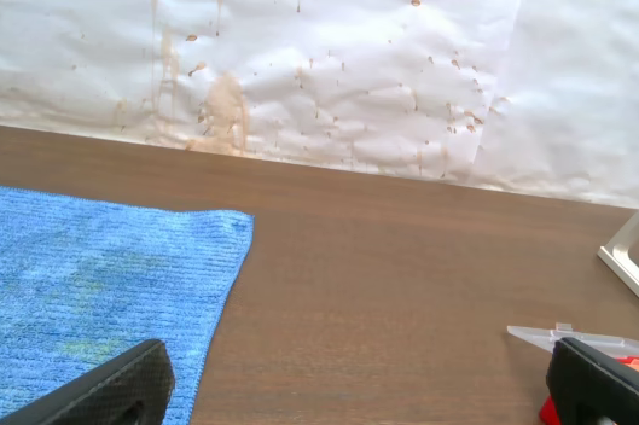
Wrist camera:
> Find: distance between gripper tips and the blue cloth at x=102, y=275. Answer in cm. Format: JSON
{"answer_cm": 32.4}
